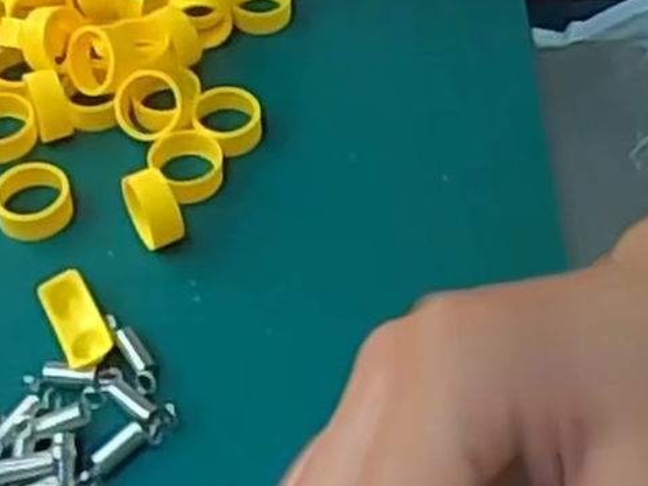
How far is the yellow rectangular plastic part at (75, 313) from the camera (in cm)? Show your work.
Opposite edges: (56, 275), (96, 366)
True size ≈ 3.0 cm
Size in pixels = √((96 - 56)² + (366 - 275)²) = 99 px
Focal length ≈ 1060 px
Depth = focal length × true size / size in pixels = 1060 × 3.0 / 99 = 32.1 cm
